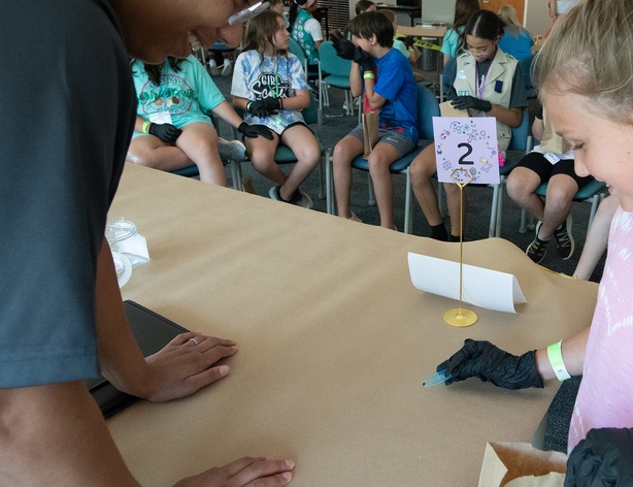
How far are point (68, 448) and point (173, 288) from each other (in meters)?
0.78

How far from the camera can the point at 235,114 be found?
3517mm

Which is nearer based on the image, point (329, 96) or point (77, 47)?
point (77, 47)

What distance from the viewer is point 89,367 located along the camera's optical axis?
0.45 meters

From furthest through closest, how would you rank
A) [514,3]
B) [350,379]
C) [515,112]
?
[514,3], [515,112], [350,379]

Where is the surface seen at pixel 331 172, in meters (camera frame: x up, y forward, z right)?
(0.39, 3.45, 0.08)

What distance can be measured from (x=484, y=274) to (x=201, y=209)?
34.4 inches

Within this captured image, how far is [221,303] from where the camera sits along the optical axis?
4.06 ft

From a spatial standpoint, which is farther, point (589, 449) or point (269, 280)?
point (269, 280)

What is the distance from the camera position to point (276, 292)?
1269mm

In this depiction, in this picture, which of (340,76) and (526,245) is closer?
(526,245)

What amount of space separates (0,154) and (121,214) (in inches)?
53.3

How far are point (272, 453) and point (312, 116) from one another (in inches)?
135

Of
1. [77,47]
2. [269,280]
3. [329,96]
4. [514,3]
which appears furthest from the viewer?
[514,3]

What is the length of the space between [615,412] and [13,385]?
0.76m

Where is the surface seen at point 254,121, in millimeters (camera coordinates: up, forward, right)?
(698, 3549, -356)

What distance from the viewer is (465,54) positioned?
341 cm

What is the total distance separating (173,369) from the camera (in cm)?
99

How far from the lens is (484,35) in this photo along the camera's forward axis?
3187 mm

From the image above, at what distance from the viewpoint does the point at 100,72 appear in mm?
464

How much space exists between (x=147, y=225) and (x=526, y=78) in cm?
240

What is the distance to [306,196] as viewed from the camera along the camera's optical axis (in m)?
3.59

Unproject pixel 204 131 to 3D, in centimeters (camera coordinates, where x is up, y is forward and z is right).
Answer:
(58, 320, -58)
